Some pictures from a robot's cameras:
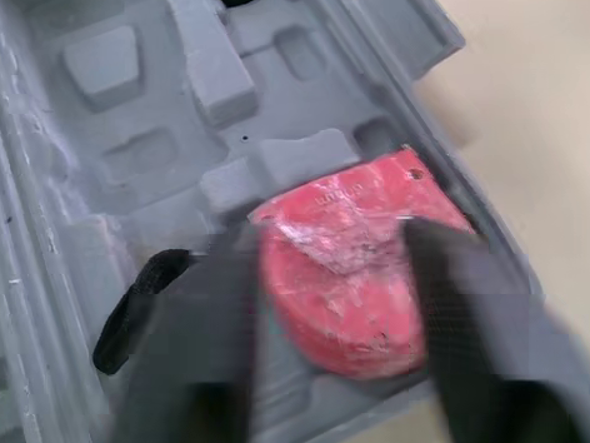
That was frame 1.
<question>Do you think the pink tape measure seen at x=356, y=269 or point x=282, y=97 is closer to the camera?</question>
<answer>Looks like the pink tape measure seen at x=356, y=269.</answer>
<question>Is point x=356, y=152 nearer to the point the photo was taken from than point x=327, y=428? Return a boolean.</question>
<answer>false</answer>
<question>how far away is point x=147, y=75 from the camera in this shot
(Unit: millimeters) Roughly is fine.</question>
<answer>171 millimetres.</answer>
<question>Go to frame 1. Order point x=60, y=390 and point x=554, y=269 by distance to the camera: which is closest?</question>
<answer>point x=60, y=390</answer>
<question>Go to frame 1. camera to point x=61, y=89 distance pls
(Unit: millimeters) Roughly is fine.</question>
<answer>The camera is 168 millimetres from point x=61, y=89.</answer>
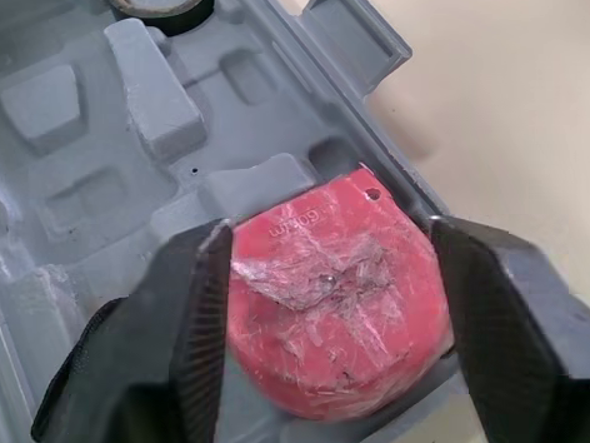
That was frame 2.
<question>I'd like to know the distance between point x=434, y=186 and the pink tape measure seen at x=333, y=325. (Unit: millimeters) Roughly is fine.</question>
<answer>It comes to 62 millimetres.</answer>
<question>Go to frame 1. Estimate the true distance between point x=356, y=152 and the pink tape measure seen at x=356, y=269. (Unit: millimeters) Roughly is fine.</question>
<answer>43 millimetres</answer>
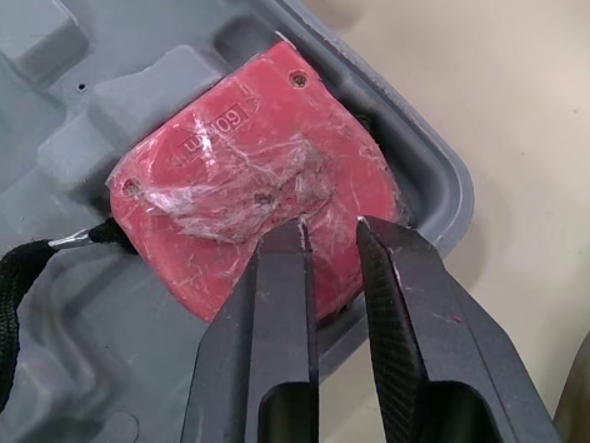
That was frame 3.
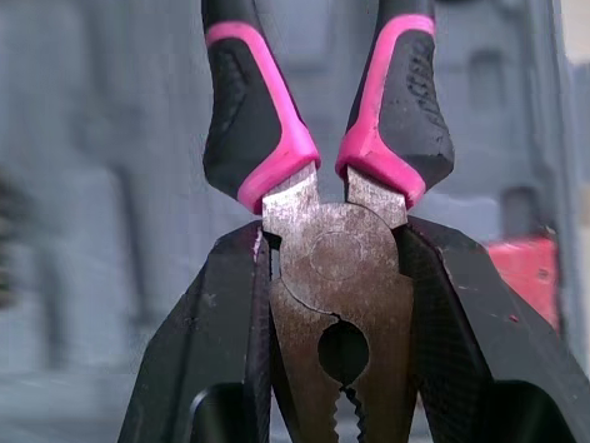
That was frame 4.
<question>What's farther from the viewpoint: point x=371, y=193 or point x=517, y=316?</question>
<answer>Point x=371, y=193 is farther.</answer>
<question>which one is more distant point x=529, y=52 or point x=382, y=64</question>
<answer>Point x=529, y=52 is the more distant one.</answer>
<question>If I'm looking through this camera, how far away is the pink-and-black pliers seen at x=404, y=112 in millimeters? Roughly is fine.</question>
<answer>Maybe 91 millimetres.</answer>
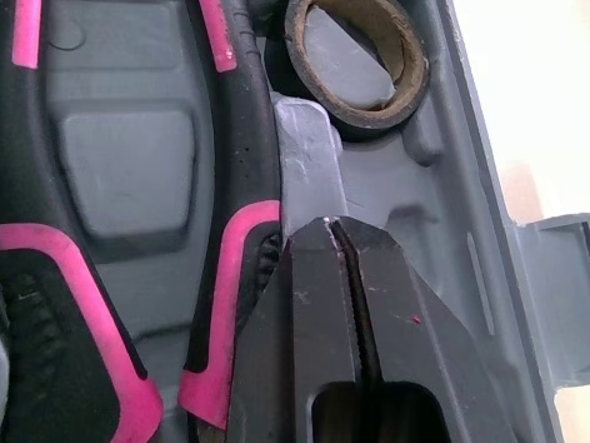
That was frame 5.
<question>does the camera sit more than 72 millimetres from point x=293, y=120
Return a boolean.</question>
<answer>true</answer>
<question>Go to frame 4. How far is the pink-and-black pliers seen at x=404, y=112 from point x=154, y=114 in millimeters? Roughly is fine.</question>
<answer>roughly 90 millimetres</answer>
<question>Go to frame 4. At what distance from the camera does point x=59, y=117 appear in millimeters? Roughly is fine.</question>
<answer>Point x=59, y=117 sits about 161 millimetres away.</answer>
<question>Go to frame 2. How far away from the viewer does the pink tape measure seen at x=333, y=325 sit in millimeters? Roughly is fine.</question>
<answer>117 millimetres or so.</answer>
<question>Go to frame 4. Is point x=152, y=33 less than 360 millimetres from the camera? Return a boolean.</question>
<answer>true</answer>
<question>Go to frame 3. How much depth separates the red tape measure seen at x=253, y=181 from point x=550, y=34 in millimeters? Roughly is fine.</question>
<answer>Estimated 20 millimetres.</answer>
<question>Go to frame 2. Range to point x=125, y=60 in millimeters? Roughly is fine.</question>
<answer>Looks like 161 millimetres.</answer>
